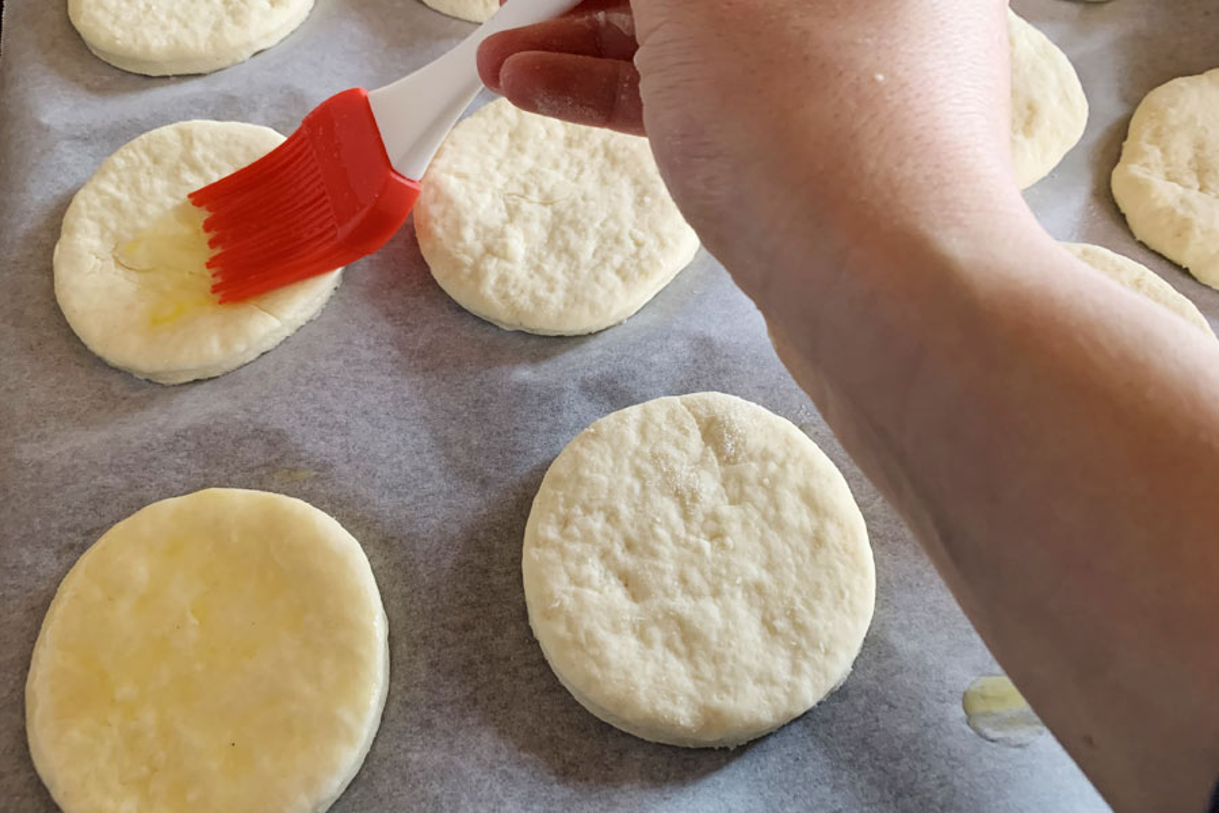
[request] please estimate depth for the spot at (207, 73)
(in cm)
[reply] 33
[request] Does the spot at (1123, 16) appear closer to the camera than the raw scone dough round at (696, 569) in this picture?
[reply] No.
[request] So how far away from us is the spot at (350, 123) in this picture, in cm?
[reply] 28
